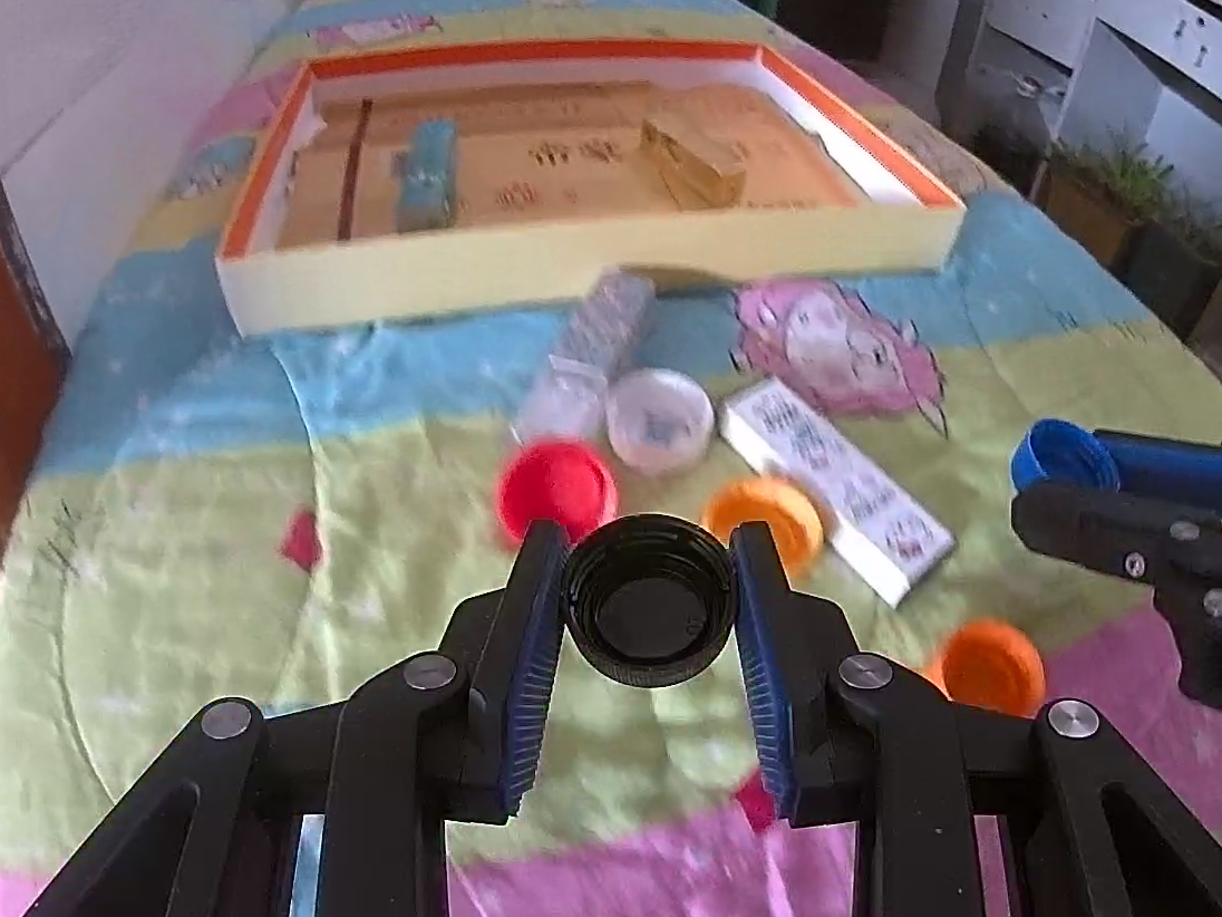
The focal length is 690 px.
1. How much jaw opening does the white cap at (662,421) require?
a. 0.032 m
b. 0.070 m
a. 0.032 m
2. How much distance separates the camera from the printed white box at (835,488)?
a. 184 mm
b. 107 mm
a. 184 mm
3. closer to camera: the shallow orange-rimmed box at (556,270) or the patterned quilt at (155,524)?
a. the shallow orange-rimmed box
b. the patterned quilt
b. the patterned quilt
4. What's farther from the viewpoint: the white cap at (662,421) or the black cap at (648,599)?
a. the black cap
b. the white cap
b. the white cap
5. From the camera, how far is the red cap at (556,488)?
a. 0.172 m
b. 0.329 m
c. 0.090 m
a. 0.172 m
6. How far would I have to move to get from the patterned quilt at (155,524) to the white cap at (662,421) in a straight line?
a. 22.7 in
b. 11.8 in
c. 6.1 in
c. 6.1 in
